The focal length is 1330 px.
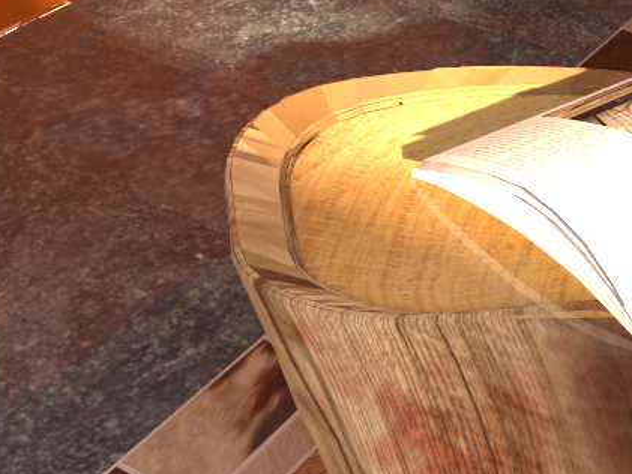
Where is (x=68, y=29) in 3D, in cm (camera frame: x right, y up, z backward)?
(-19, 16, -104)

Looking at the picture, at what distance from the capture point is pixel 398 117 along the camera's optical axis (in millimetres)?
928

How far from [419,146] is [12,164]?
0.88ft

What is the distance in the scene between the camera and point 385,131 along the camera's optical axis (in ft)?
2.99

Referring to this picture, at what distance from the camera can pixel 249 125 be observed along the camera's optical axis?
3.02ft

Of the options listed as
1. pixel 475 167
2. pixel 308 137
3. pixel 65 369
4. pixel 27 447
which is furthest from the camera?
pixel 308 137

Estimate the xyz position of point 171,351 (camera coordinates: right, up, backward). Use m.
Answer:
(-0.08, -0.06, -0.73)

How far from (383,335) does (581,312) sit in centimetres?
11

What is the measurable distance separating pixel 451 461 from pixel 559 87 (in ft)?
1.27

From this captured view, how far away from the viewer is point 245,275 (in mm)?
784

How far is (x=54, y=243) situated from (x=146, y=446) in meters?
0.18

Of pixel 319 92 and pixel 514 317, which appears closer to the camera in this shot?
pixel 514 317

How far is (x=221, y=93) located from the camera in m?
0.96

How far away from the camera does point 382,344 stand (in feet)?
2.41

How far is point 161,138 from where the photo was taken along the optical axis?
2.97ft

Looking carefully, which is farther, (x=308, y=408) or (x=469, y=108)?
(x=469, y=108)

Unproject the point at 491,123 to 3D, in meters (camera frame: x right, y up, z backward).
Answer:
(0.12, 0.08, -0.92)

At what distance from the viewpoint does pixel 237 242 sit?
81 centimetres

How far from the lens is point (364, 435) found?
0.68 m

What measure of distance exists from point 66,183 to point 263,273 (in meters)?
0.16

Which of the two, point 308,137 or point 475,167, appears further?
point 308,137

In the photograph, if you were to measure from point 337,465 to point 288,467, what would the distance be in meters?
0.02

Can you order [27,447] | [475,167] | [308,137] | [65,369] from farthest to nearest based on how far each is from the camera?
[308,137]
[475,167]
[65,369]
[27,447]
